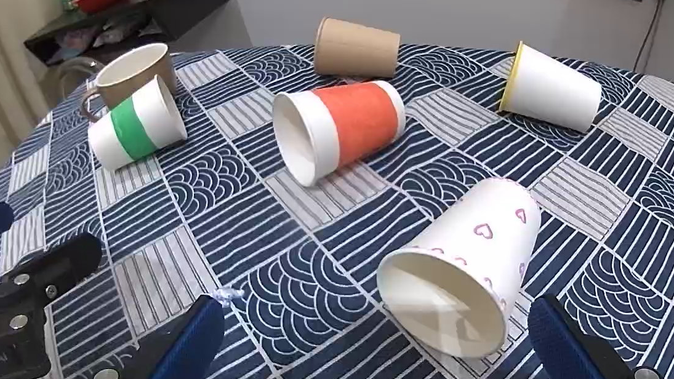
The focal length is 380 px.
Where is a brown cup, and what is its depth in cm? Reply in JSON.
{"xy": [349, 50], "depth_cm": 38.2}
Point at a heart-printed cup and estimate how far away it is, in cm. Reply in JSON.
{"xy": [452, 283], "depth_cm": 22.0}
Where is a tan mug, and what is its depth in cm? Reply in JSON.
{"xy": [134, 75], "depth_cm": 33.8}
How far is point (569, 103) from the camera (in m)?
0.309
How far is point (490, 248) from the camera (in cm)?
17.1
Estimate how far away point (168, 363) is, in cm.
7.5
